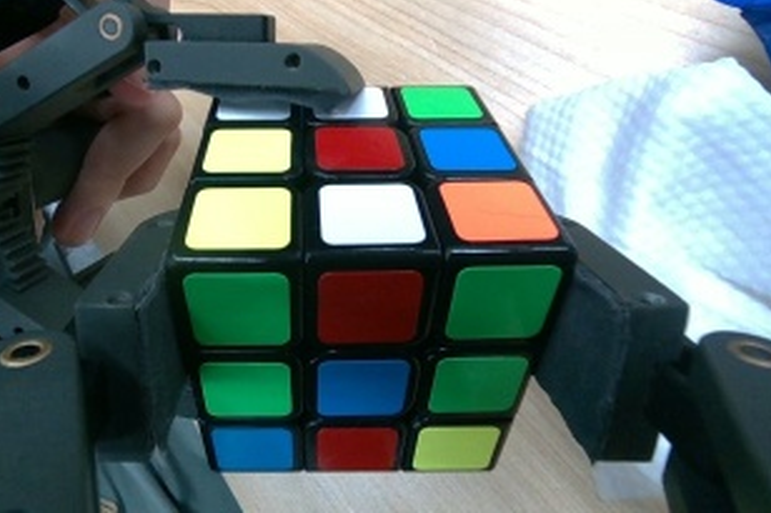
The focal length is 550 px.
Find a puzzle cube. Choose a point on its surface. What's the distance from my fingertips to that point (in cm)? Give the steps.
Where the fingertips would meet: at (351, 244), depth ≈ 11.2 cm
Puzzle cube: at (371, 261), depth ≈ 7.2 cm
Ahead = object depth - fingertip depth = 7.2 - 11.2 = -4.0 cm
Right of the fingertips ≈ -0.1 cm
Down from the fingertips ≈ 0.0 cm
Distance = √(ahead² + right² + down²) = √((-4.0)² + (-0.1)² + 0.0²) = 4.0 cm
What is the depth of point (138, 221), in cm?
29.0
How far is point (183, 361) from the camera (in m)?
0.082
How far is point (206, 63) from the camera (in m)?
0.111
